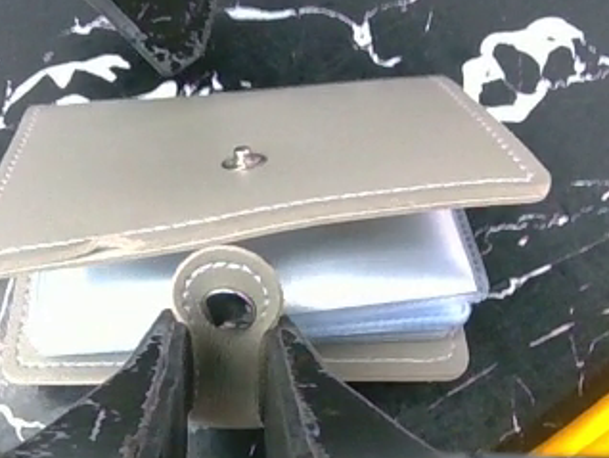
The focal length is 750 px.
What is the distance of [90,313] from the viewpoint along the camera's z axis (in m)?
0.16

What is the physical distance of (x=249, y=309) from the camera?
0.14m

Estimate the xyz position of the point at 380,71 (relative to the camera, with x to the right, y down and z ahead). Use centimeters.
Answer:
(2.0, -4.3, 21.0)

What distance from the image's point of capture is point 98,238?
4.97 inches

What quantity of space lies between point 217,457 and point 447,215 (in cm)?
7.6

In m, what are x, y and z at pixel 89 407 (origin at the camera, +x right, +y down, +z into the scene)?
(-0.028, 0.023, 0.094)

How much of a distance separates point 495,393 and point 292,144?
0.08 m

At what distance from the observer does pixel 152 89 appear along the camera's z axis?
0.675 feet

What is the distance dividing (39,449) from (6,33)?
163 mm

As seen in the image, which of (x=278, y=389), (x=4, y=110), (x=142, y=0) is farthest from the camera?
(x=4, y=110)

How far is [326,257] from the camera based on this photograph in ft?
0.51

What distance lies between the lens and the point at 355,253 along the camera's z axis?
0.516 feet

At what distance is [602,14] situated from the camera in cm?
21.9

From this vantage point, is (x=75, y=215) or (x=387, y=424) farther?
(x=75, y=215)

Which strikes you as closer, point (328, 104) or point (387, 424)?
point (387, 424)

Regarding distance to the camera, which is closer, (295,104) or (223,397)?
(223,397)

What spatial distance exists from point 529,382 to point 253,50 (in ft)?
0.37

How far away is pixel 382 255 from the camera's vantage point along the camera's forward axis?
0.16 meters

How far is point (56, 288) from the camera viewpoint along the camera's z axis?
0.16 m

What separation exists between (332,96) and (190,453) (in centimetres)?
9.1

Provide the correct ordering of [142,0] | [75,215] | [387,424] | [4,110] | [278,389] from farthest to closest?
[4,110] → [142,0] → [75,215] → [278,389] → [387,424]

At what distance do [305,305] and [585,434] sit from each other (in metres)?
0.06

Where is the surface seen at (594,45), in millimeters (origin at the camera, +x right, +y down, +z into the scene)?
(80, -51, 216)
